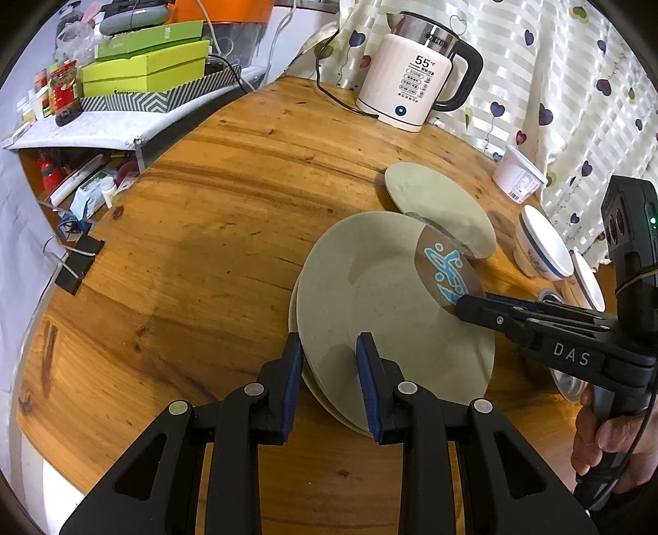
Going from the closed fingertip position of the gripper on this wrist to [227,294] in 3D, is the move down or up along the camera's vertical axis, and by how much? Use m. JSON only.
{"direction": "up", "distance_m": 0.023}

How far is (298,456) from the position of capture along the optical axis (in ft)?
0.365

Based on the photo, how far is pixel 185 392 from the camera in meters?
0.113

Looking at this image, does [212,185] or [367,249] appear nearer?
[367,249]

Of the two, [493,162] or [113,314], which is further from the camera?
[493,162]

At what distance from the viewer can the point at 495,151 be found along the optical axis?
56.4 centimetres

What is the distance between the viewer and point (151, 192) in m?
0.177

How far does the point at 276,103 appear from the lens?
0.333 metres

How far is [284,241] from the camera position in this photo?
18.5 centimetres

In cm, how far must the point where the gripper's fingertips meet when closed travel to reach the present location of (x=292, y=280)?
5.6

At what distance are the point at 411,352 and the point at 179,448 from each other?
13.4cm

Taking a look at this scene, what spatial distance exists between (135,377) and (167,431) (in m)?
0.085

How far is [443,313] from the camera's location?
16.6 centimetres

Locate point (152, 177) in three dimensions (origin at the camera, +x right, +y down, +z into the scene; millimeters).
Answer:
(-167, -94, 186)

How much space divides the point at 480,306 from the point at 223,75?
0.524 m

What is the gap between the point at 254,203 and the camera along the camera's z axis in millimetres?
199

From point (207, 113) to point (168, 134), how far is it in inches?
4.54

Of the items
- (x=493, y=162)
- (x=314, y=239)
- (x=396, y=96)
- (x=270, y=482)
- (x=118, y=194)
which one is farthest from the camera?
(x=493, y=162)

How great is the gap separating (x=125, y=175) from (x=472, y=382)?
753mm

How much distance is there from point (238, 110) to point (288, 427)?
381 mm

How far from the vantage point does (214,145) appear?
23.3 cm

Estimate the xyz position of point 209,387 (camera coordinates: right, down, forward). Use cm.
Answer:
(-6.5, 6.1, 11.9)

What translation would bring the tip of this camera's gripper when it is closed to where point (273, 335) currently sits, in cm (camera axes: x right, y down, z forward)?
(-3.2, 0.1, 1.5)

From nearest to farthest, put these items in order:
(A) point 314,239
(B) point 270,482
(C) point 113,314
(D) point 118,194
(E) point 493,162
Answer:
(B) point 270,482 → (C) point 113,314 → (A) point 314,239 → (D) point 118,194 → (E) point 493,162

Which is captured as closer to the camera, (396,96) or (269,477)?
(269,477)

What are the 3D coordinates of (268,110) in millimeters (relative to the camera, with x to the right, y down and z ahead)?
(-86, -244, 309)

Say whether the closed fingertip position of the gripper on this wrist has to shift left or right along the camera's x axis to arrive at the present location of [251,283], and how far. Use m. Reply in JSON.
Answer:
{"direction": "left", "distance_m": 0.049}
